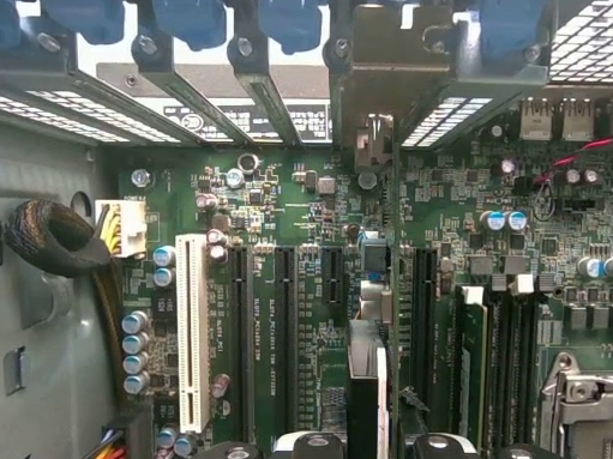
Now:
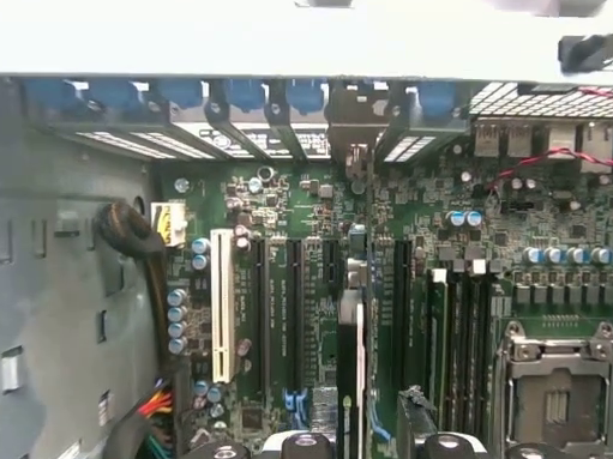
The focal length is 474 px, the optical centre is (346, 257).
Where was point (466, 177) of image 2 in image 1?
[507, 168]
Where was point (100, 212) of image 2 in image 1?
[10, 213]
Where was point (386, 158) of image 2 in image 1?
[406, 142]
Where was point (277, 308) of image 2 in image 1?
[264, 335]
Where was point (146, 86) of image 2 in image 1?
[36, 10]
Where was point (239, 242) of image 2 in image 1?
[213, 251]
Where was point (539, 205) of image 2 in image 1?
[600, 203]
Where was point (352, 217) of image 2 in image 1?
[359, 219]
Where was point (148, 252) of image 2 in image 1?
[83, 265]
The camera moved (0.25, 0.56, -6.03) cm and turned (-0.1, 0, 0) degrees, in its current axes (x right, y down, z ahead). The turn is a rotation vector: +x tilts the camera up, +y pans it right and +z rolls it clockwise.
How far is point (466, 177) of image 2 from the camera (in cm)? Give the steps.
In image 1: (507, 168)
Lens distortion: small
With the camera's turn undone = (507, 168) rotated by (0.1, 0, 0) degrees = (507, 167)
Shift in x = 507 - 466 = 41 px
Pixels from centre = 507 - 346 = 161 px
Depth = (focal length * move right - pixels from centre * move ahead) / shift = (474 * 0.25 - 161 * (-6.03)) / 41 = (118.5 - (-970.83)) / 41 = 1089.33 / 41 = 26.6 cm
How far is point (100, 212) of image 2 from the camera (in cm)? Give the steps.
In image 1: (10, 213)
Lens distortion: small
With the camera's turn undone = (10, 213) rotated by (0.1, 0, 0) degrees = (10, 212)
Shift in x = 10 - 100 = -90 px
Pixels from centre = 10 - 346 = -336 px
Depth = (focal length * move right - pixels from centre * move ahead) / shift = (474 * 0.25 - (-336) * (-6.03)) / (-90) = (118.5 - 2026.08) / (-90) = -1907.58 / (-90) = 21.2 cm
